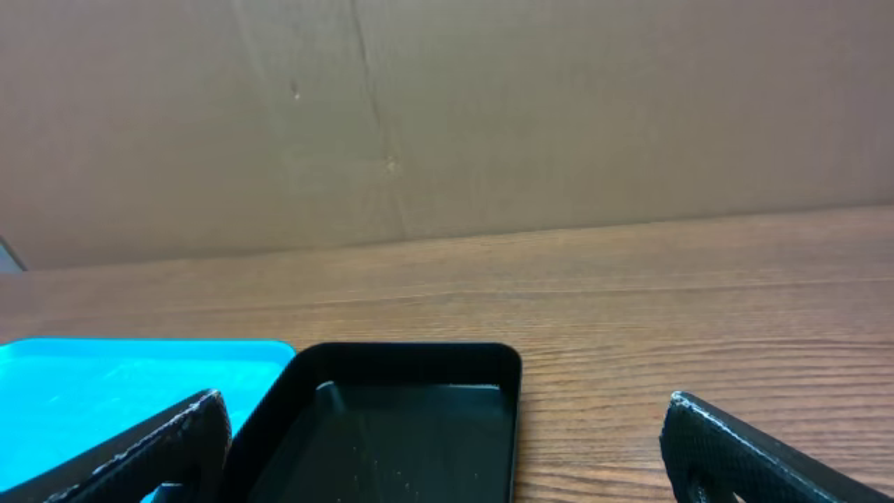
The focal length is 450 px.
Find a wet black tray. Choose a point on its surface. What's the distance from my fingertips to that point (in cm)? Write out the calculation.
Where the fingertips would meet: at (442, 416), depth ≈ 9.5 cm
Wet black tray: at (383, 424), depth ≈ 34.3 cm
Forward = object depth − fingertip depth = 34.3 − 9.5 = 24.8 cm
Right of the fingertips ≈ -4.5 cm
Down from the fingertips ≈ 9.8 cm
Total distance = √(forward² + right² + down²) = √(24.8² + (-4.5)² + 9.8²) = 27.0 cm
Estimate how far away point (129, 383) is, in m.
0.44
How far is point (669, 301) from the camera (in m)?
0.43
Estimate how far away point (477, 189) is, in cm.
61.0
